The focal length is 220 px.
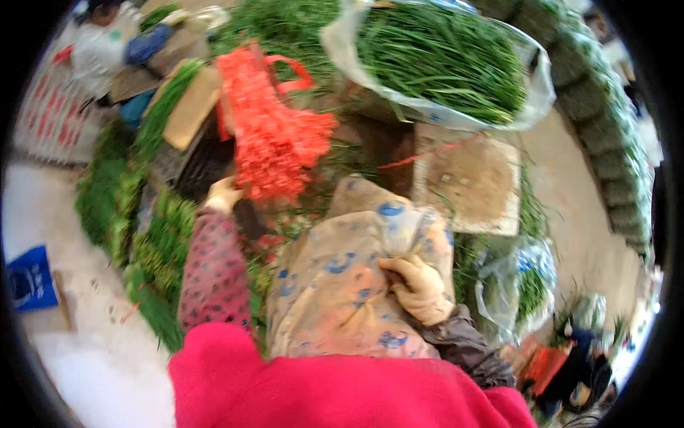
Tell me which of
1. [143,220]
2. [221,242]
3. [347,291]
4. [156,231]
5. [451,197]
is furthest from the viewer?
[143,220]

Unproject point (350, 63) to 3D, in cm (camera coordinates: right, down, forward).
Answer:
(3.0, -31.9, 37.5)

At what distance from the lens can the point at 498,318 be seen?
0.605 meters

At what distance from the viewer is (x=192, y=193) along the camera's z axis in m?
0.758

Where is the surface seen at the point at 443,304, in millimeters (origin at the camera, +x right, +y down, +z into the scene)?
(189, 155, 328)

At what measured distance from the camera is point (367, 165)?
2.744 ft

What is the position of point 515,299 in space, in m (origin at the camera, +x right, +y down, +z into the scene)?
(0.690, 0.319, 0.577)

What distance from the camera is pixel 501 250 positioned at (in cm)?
78.2

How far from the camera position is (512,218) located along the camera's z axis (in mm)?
567

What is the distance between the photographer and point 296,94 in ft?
2.919

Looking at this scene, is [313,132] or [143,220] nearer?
[313,132]

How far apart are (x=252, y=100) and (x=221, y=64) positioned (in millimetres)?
205

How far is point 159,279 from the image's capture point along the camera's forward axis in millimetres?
648

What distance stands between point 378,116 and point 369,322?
2.551 feet

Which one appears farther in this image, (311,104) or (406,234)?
(311,104)

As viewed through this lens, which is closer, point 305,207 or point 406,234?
point 406,234

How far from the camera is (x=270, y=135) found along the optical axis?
1.221ft

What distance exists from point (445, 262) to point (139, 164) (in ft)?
3.687

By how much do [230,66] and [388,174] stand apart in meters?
0.652

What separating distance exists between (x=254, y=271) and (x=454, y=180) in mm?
748

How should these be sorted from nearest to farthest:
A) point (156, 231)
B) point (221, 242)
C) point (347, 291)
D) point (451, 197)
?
point (221, 242) → point (347, 291) → point (451, 197) → point (156, 231)

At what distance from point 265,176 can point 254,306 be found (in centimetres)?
52.7

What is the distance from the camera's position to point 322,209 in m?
0.870
